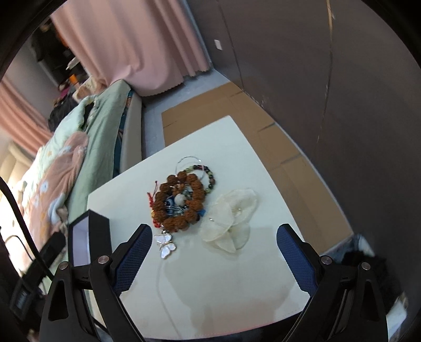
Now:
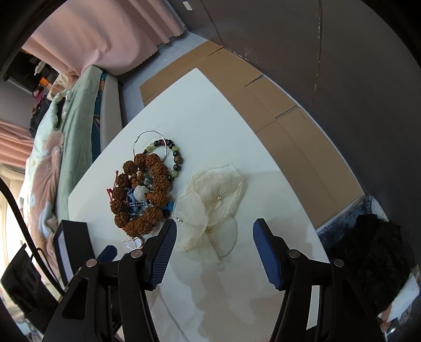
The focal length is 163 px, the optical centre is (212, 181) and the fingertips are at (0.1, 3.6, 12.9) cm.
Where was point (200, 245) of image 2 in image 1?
[224, 237]
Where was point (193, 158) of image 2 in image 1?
[222, 182]
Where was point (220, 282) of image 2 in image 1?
[234, 267]
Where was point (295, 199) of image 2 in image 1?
[293, 221]
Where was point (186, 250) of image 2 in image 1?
[212, 240]
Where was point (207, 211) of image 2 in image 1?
[233, 216]
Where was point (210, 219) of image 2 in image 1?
[232, 222]
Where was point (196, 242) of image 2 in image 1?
[222, 234]
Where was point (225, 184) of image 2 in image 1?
[245, 200]
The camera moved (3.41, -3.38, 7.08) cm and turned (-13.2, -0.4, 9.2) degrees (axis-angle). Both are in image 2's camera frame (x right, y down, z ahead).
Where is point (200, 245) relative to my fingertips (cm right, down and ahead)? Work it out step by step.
Same point in image 1: (224, 237)
Lens distortion: small
Corrected for the turn = (224, 237) rotated by (13.2, 0.4, -9.2) degrees = (230, 195)
Disparity in y = 195 - 245 = -50 px
Pixels from centre = 195 - 181 = 14 px
Depth = (focal length * move down - pixels from centre * move ahead) / disparity = (163 * (-3.38) - 14 * 7.08) / (-50) = (-550.94 - 99.12) / (-50) = -650.06 / (-50) = 13.0 cm
Right of the camera ≈ -1.1 cm
Down from the camera ≈ 5.4 cm
Offset = (right, down, depth) - fingertips = (-1.1, 5.4, 13.0) - (0.1, 3.6, 12.9) = (-1.2, 1.8, 0.1) cm
Would closing now pinch that exact spot? maybe
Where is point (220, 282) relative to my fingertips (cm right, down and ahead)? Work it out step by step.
Same point in image 1: (234, 267)
Lens distortion: large, but it mostly cancels out here
Corrected for the turn = (234, 267) rotated by (13.2, 0.4, -9.2) degrees = (243, 220)
Disparity in y = 220 - 282 = -62 px
Pixels from centre = 220 - 181 = 39 px
Depth = (focal length * move down - pixels from centre * move ahead) / disparity = (163 * (-3.38) - 39 * 7.08) / (-62) = (-550.94 - 276.12) / (-62) = -827.06 / (-62) = 13.3 cm
Right of the camera ≈ 0.7 cm
Down from the camera ≈ 9.6 cm
Offset = (right, down, depth) - fingertips = (0.7, 9.6, 13.3) - (0.1, 3.6, 12.9) = (0.6, 6.0, 0.4) cm
Would closing now pinch that exact spot? no
